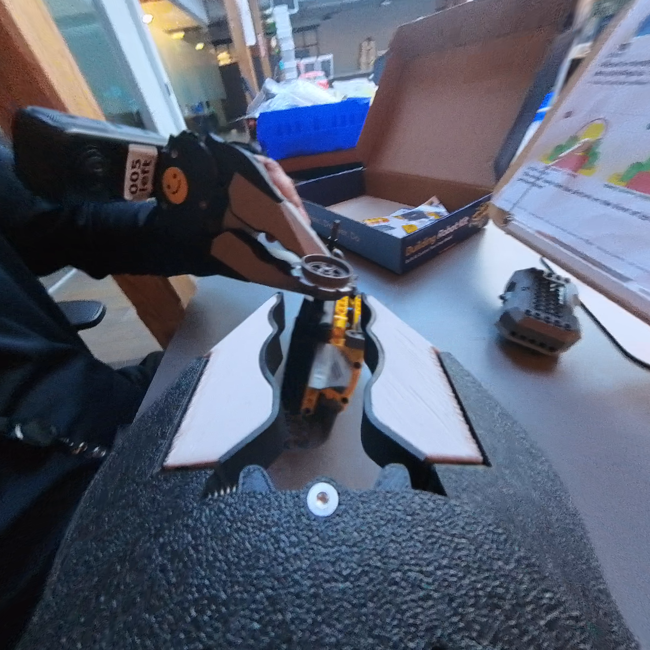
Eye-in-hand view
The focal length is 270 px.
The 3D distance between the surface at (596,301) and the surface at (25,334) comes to 59.0 cm.
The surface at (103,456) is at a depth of 26.7 cm.
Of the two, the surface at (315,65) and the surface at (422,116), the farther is the surface at (315,65).
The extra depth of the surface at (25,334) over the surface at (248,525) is 20.8 cm.
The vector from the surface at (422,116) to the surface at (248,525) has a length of 69.2 cm.
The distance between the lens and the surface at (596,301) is 30.7 cm.
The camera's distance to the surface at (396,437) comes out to 6.8 cm.
